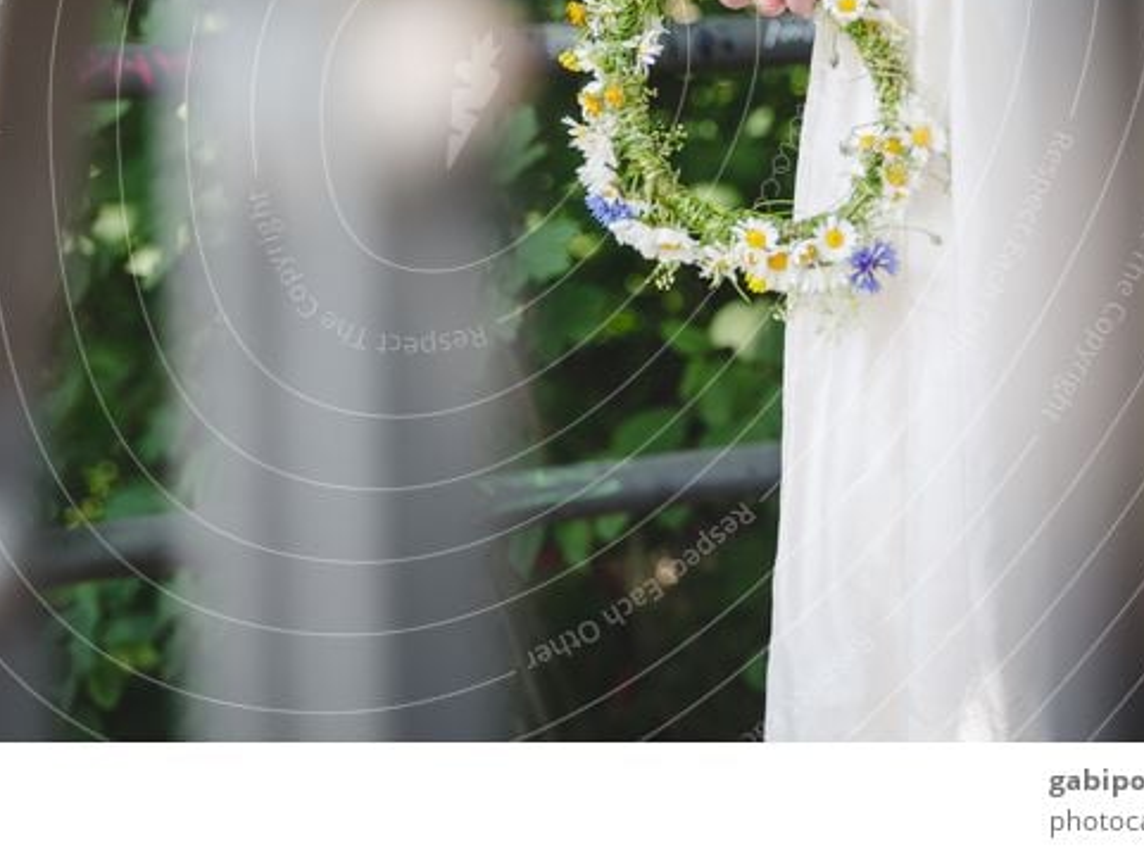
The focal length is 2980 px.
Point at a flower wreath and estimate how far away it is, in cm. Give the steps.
Position in the image: (650, 146)
Endpoints: (569, 13), (897, 260)
Size in the image = sqrt((897 - 569)^2 + (260 - 13)^2) = 411 px
Real size ≈ 20.0 cm
Depth = focal length * real size / size in the image = 2980 * 20.0 / 411 = 145.0 cm
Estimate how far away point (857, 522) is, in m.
1.46
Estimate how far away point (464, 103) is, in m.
1.65
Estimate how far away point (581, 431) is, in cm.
181.0
